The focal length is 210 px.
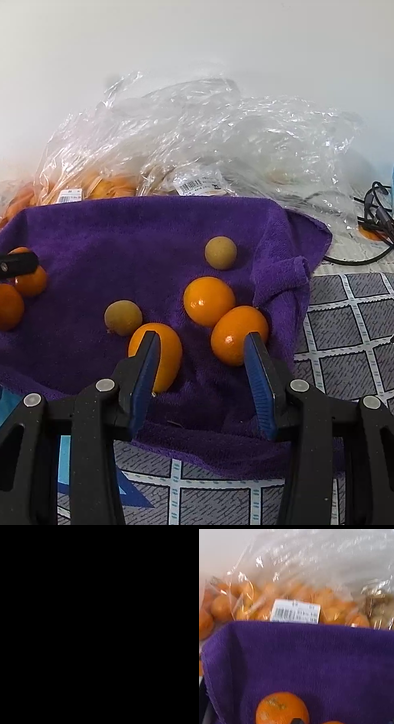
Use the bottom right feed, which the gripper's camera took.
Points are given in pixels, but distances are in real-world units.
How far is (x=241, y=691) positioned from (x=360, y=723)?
112 millimetres

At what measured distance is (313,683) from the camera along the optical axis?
0.19m

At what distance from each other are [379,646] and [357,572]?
0.11 metres

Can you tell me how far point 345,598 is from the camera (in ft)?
0.81

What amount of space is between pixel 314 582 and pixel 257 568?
0.244 ft

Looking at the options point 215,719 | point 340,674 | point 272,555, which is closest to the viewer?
point 215,719

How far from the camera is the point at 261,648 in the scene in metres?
0.21

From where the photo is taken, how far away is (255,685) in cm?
18.9

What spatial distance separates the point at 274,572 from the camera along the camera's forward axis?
255 mm

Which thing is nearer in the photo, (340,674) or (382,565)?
(340,674)

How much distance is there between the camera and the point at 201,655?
0.18 metres

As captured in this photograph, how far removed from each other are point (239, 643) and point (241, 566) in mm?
102

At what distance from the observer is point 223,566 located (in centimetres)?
30.3

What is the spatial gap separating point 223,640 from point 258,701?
6.8 centimetres

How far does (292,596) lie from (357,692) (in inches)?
5.21

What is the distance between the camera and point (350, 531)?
0.811ft

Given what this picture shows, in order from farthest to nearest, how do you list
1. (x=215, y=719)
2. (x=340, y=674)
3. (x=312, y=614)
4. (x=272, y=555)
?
(x=272, y=555) > (x=312, y=614) > (x=340, y=674) > (x=215, y=719)

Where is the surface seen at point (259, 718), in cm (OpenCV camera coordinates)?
(-3.0, 6.5, 13.9)

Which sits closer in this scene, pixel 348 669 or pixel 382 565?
pixel 348 669

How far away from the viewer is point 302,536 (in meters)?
0.24

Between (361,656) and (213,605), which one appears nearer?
(361,656)

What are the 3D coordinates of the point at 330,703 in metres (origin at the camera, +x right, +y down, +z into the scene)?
(0.029, 0.068, 0.173)

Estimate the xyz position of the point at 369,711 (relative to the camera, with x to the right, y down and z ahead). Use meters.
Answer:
(0.064, 0.074, 0.164)
